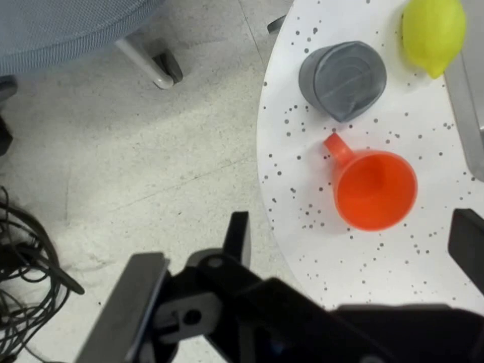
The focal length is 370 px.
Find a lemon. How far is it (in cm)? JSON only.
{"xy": [433, 32], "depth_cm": 22.7}
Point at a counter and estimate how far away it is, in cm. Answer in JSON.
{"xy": [395, 267], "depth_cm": 31.4}
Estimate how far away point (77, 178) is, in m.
0.833
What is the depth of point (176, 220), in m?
0.876
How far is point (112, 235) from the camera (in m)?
0.879
